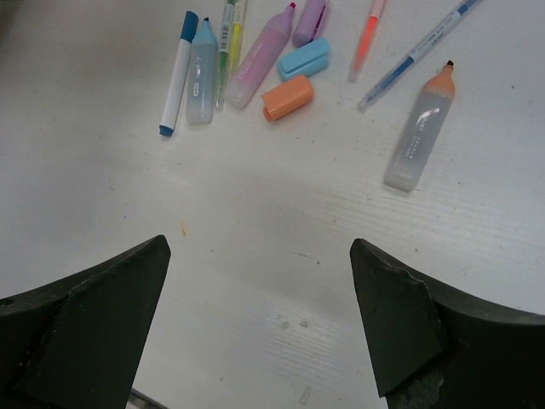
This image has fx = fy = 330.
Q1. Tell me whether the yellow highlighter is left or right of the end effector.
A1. left

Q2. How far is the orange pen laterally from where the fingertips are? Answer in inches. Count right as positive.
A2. 2.9

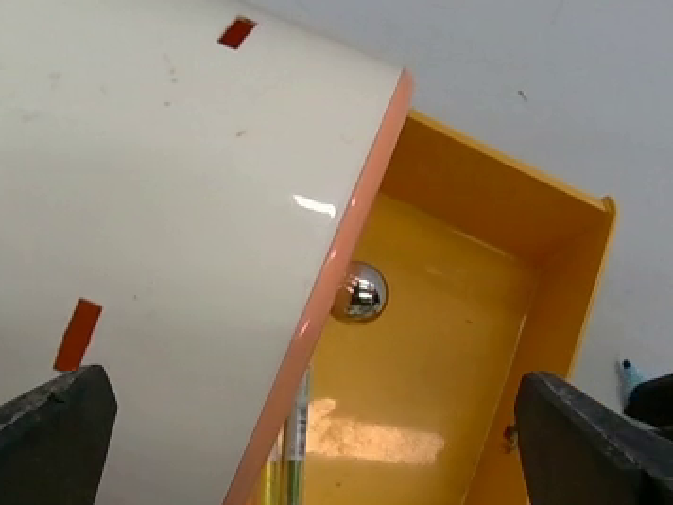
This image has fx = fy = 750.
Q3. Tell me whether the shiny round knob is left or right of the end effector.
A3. right

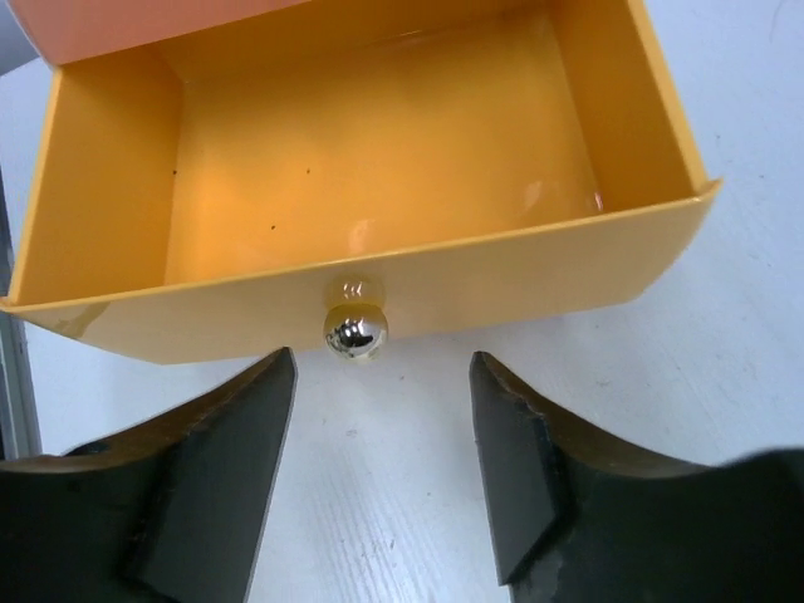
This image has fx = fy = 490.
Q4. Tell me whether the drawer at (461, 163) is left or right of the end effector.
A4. right

